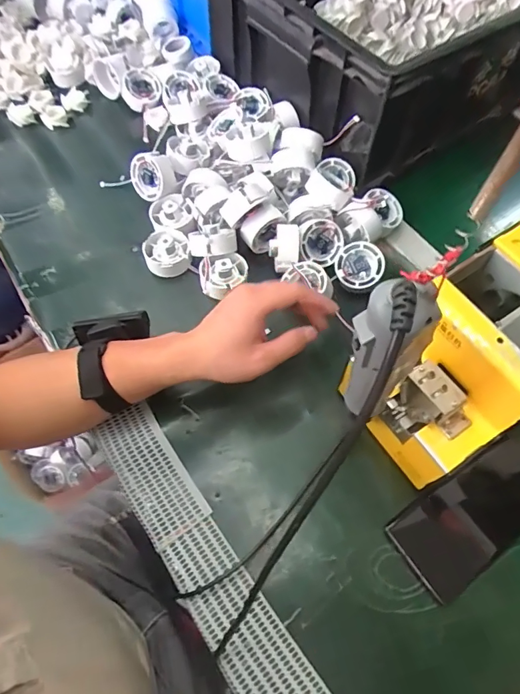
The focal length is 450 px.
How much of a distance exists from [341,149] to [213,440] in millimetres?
392

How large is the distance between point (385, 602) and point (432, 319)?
0.28 m

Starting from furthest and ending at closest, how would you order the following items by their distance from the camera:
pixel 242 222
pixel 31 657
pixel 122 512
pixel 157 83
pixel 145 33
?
pixel 145 33
pixel 157 83
pixel 122 512
pixel 242 222
pixel 31 657

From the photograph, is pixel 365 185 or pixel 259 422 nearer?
pixel 259 422

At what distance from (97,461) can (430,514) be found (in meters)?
0.68

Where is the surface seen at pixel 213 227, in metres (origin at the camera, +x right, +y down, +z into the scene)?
(-0.053, -0.137, 0.519)

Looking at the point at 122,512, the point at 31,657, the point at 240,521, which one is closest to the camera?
the point at 31,657

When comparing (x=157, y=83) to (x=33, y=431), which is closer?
(x=33, y=431)

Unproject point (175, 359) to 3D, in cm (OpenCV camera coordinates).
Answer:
(-7.4, 1.1, 39.6)

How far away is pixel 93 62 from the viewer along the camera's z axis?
70.1 centimetres

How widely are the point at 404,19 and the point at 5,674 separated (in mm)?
862

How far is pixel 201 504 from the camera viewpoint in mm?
412

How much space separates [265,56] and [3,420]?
0.57 metres

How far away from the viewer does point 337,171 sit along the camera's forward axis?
576mm

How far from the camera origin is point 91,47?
2.365 feet

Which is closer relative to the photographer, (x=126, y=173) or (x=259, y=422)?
(x=259, y=422)

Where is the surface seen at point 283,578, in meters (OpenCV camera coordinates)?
(0.020, 0.198, 0.389)

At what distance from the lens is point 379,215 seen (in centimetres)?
54.3

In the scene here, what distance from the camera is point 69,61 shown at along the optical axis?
716 mm

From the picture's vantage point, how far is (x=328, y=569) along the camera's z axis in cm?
39.1

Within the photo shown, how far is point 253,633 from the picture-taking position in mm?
363

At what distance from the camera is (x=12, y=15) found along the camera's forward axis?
0.79 meters

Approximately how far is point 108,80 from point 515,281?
2.150 feet
